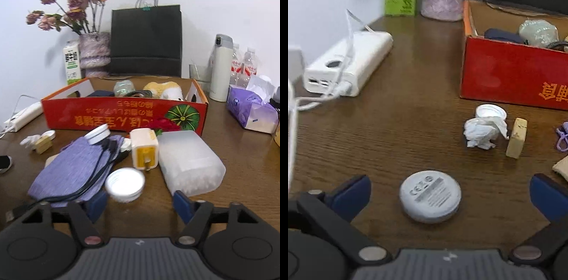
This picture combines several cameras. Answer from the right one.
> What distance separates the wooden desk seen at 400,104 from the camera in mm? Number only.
269
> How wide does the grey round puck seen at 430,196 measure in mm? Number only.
40
